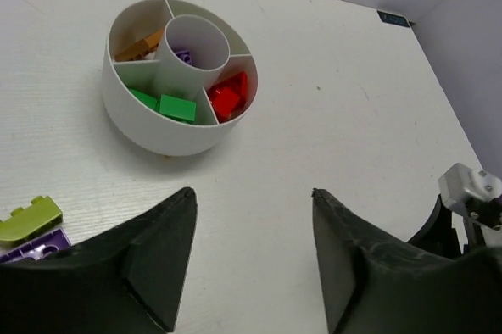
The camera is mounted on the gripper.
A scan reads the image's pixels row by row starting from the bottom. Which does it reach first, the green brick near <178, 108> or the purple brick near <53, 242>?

the purple brick

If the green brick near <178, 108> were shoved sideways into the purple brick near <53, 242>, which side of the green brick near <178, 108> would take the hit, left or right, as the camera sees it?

left

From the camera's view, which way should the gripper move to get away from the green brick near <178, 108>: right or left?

right

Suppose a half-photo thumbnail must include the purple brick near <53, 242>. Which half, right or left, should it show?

left

